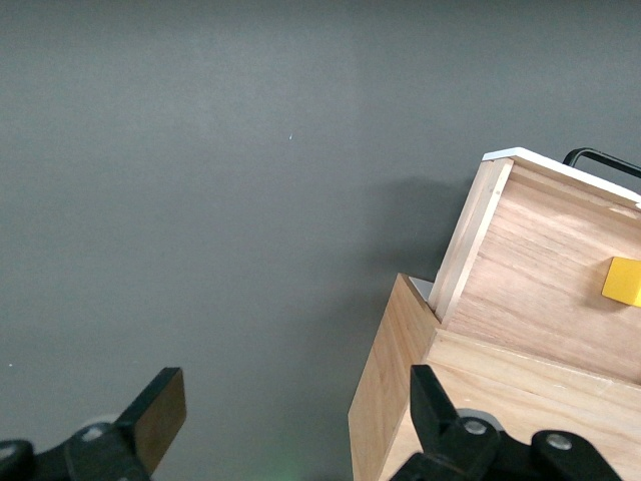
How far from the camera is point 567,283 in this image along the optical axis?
18.13 inches

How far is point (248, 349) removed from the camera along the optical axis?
0.62 m

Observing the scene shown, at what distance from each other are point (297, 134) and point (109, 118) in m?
0.27

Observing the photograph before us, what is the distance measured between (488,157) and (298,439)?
531mm

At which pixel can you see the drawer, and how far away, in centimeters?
(542,290), 46.3 centimeters

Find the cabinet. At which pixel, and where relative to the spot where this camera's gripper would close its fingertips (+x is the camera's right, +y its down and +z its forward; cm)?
(391, 401), offset (8.9, 12.0, 28.6)

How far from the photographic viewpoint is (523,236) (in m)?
0.45

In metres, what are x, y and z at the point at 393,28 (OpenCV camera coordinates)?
(0.093, -0.288, 0.514)

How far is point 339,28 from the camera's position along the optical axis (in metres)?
0.51

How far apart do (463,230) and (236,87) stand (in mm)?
354

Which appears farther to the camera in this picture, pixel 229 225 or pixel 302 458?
pixel 302 458

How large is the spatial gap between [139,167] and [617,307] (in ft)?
2.15

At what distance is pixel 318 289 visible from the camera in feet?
1.95

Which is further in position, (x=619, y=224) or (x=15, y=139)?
(x=15, y=139)

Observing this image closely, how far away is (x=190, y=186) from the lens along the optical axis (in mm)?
561

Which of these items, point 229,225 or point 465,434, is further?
point 229,225

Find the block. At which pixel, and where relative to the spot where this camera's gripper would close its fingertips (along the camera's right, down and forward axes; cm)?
[622,282], offset (35.5, -1.9, 27.9)

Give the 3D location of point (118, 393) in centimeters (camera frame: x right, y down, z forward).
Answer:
(-33.9, 24.6, 63.7)

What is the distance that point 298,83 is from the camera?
0.53 m

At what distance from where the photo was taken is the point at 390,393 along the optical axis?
0.46m
